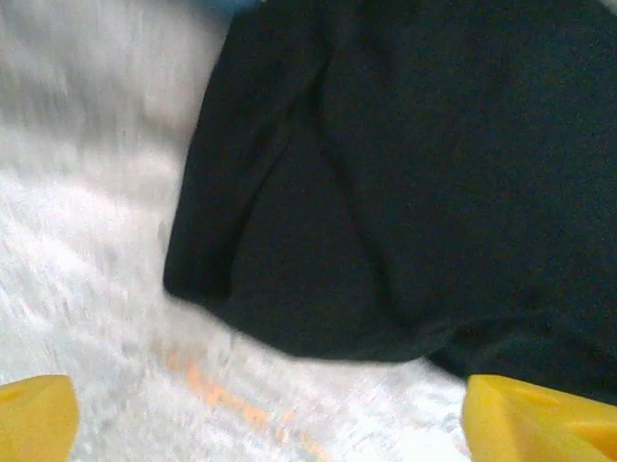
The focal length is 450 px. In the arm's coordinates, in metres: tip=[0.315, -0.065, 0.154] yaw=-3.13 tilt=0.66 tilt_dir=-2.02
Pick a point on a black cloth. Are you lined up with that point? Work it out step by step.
Black cloth: pixel (402, 193)
Going straight down, the gripper lands at: (178, 337)
Offset right in the image ≈ 0.125 m
Offset up in the image ≈ 0.079 m
Image right, in the arm's axes = (cos(yaw), sin(yaw)) = (cos(-3.13), sin(-3.13)) = (-1.000, -0.012)
Image up, in the arm's axes = (-sin(yaw), cos(yaw)) = (0.012, -1.000)
Move = offset right · image right + offset up · image up = 0.125 · (-1.000, -0.012) + 0.079 · (0.012, -1.000) = (-0.124, -0.081) m
Target = tip + move = (0.315, -0.065) + (-0.124, -0.081) = (0.191, -0.146) m
Distance to move = √((-0.124)² + (-0.081)²) = 0.148 m
Lined up (within 0.02 m)? 0.148 ≥ 0.02, so no
